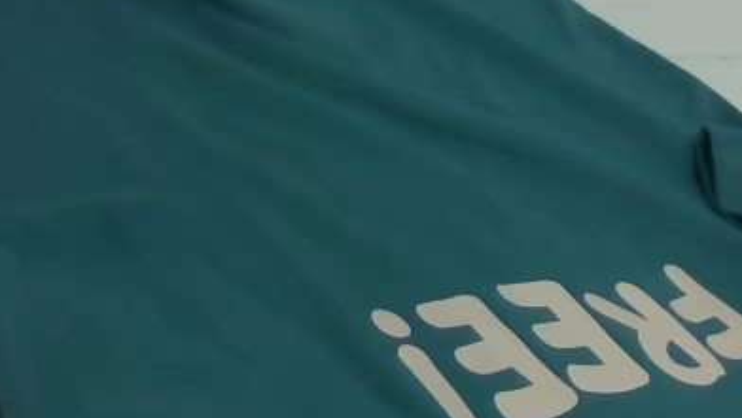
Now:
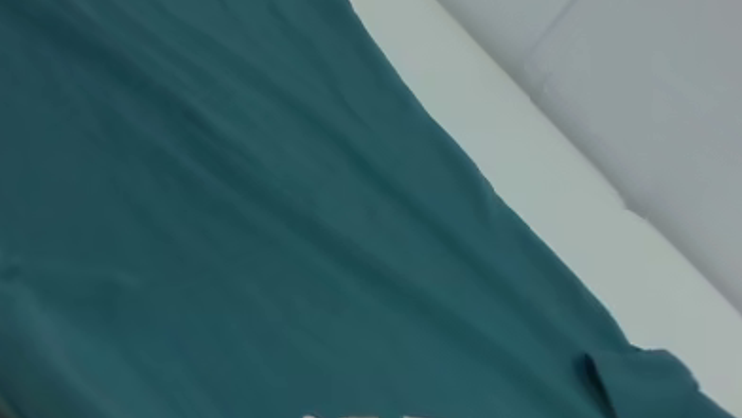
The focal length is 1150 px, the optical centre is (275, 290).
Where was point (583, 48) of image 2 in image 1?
out of view
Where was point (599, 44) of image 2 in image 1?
out of view
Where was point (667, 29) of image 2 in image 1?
out of view
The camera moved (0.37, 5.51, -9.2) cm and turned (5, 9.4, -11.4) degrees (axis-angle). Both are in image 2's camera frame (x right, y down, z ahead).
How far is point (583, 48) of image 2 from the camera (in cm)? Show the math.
Match in image 1: out of view, so can't triangulate
Estimated depth ≈ 105.3 cm
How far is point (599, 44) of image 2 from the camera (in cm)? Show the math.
Match in image 1: out of view, so can't triangulate
Estimated depth ≈ 104.3 cm
